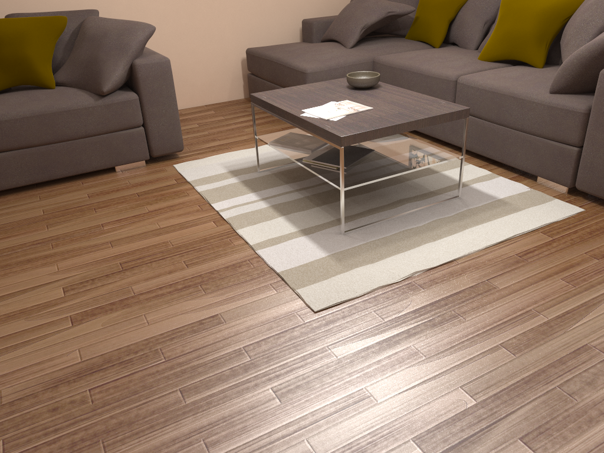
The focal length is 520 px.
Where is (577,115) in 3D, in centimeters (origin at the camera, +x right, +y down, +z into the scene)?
(155, -62, 295)

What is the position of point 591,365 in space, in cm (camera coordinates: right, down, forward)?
(105, 51, 190)

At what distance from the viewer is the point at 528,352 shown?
198 centimetres

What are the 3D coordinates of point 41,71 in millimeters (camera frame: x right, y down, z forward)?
(-1843, -1096, 3701)

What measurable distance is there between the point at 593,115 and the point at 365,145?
50.3 inches

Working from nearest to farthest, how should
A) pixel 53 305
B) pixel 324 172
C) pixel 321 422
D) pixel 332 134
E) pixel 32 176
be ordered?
1. pixel 321 422
2. pixel 53 305
3. pixel 332 134
4. pixel 324 172
5. pixel 32 176

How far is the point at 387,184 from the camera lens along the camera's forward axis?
3.41m

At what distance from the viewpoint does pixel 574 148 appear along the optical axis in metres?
3.03

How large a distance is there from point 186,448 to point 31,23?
11.1 ft

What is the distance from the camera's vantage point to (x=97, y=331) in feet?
7.23

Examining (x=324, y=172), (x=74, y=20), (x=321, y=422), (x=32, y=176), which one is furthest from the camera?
(x=74, y=20)

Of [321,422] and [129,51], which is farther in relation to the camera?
[129,51]

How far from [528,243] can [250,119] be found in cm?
297

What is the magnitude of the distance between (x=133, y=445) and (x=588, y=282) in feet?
6.58

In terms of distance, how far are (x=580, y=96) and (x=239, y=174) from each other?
2184 mm

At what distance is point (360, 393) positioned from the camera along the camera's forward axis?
6.01 feet

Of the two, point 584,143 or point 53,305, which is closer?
point 53,305

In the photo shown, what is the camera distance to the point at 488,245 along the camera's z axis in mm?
2673

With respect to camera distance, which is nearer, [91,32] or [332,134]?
[332,134]

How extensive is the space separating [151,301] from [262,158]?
182cm

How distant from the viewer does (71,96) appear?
3.60 meters

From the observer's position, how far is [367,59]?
4460mm

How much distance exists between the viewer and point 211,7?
5097 millimetres
